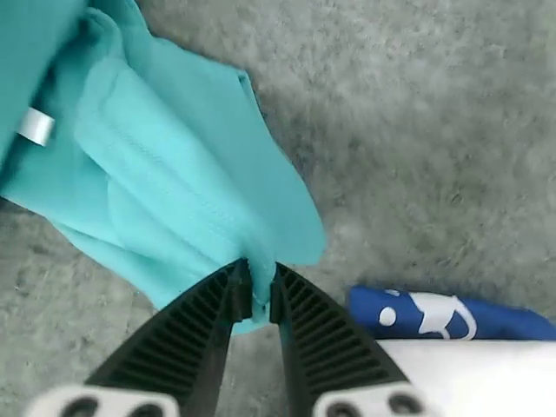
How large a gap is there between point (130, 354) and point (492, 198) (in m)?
0.225

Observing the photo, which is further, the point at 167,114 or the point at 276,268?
the point at 167,114

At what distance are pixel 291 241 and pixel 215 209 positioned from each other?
0.194 feet

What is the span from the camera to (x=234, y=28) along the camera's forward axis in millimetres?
202

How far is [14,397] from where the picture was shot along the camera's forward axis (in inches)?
9.41

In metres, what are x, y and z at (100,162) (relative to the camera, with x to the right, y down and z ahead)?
(-0.075, -0.019, 0.158)

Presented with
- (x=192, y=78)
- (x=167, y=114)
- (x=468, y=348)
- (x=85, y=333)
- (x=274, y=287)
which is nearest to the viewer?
(x=274, y=287)

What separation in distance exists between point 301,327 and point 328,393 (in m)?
0.023

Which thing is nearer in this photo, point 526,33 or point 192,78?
point 192,78

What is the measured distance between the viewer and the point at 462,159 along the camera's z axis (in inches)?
9.13

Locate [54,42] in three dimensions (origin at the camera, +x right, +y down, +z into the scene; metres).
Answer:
(-0.097, -0.070, 0.164)

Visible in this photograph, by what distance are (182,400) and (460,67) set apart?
8.59 inches

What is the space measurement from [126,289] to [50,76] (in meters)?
0.121

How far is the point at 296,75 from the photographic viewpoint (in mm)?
211

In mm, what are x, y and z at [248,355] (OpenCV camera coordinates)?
(-25, 94, 250)

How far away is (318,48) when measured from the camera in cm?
20.9

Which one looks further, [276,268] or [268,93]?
[268,93]

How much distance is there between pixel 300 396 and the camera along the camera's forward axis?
83 millimetres

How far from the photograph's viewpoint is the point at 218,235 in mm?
152

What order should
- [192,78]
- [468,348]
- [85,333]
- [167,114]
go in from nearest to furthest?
[167,114] < [192,78] < [468,348] < [85,333]

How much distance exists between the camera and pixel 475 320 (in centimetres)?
22.7

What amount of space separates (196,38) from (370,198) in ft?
0.424

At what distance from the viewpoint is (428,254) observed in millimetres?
244
